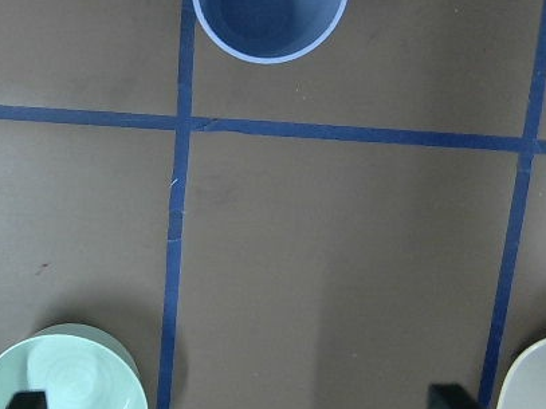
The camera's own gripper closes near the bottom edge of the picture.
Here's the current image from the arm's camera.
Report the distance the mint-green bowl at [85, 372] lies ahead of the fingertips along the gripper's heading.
29.5 cm or so.
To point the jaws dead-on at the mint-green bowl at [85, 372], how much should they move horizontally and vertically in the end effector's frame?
Go 9.0 cm left and 12.2 cm down.
